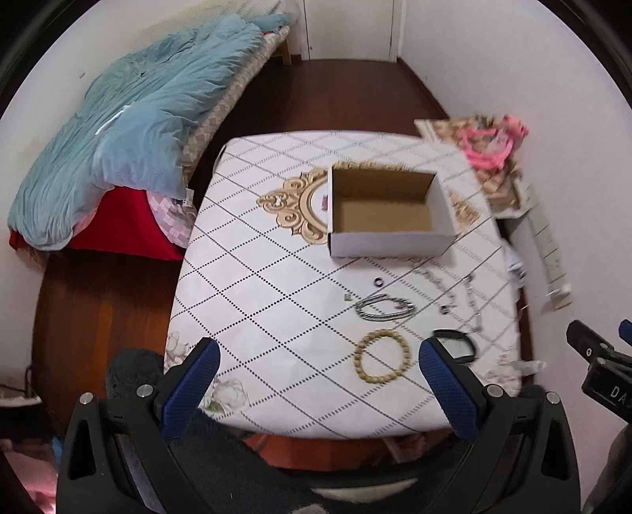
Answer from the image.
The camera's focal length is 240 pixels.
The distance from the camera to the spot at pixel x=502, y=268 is 33.4 centimeters.
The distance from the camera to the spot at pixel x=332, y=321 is 32.1 centimeters.
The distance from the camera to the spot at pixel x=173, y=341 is 31.4 centimeters.
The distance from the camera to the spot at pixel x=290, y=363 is 30.1 centimeters.
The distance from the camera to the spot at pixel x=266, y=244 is 37.4 centimeters.
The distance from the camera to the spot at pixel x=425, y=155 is 44.5 centimeters.
